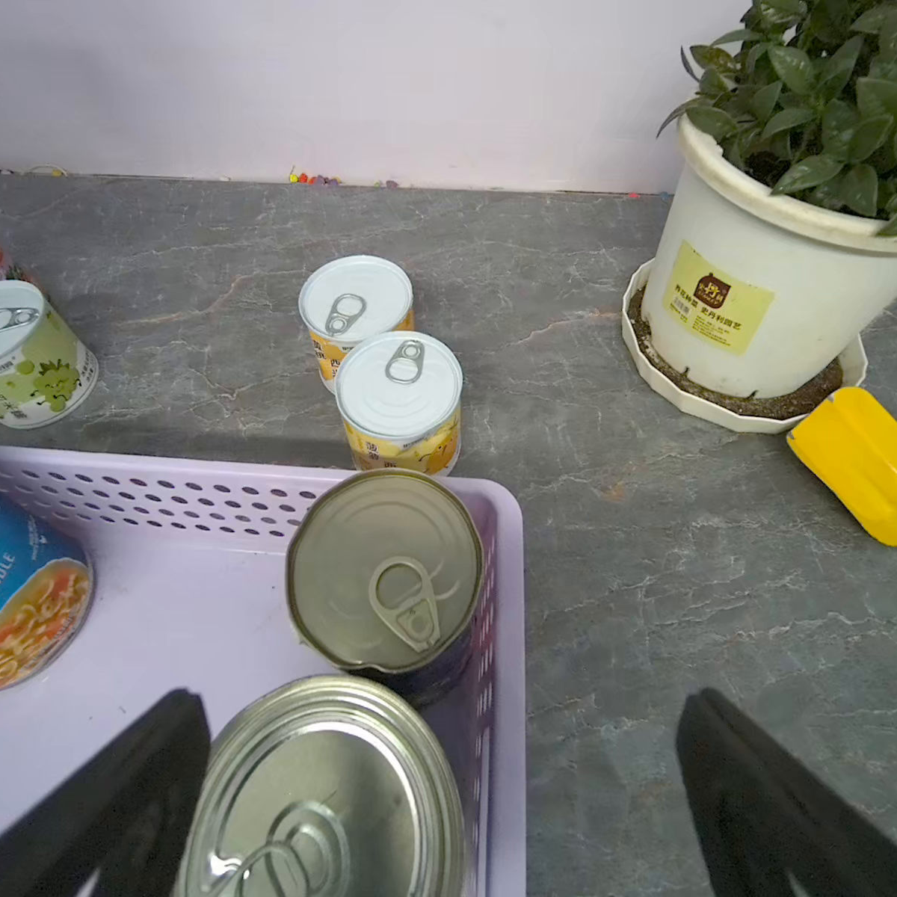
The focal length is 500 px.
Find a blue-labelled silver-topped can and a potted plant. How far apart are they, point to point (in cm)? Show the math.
Blue-labelled silver-topped can: pixel (386, 552), depth ≈ 19.1 cm
Potted plant: pixel (874, 128), depth ≈ 20.7 cm
Offset across the image ≈ 25.5 cm
Depth offset = 20.7 − 19.1 = 1.6 cm
Distance = √(offset across the image² + depth offset²) = √(25.5² + 1.6²) = 25.6 cm
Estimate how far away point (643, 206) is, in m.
0.475
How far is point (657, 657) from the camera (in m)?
0.270
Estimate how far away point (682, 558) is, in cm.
29.7
